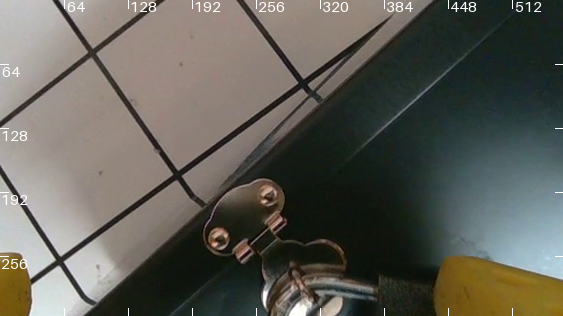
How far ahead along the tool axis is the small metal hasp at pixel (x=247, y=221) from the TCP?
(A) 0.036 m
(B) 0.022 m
B

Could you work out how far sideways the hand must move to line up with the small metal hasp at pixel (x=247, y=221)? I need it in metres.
0.004 m to the right

